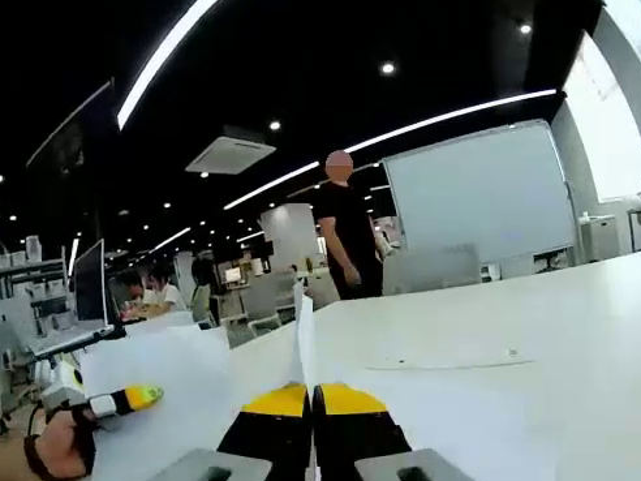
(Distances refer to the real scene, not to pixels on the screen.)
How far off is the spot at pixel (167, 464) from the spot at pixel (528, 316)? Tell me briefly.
About 689 mm.
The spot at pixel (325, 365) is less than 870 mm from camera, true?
Yes
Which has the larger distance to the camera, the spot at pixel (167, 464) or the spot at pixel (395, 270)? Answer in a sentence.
The spot at pixel (395, 270) sits farther back.
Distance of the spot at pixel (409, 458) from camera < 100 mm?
Yes
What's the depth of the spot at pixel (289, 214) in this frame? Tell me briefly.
Maybe 5208 mm.
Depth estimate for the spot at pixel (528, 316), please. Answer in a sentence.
It's roughly 449 mm from the lens.
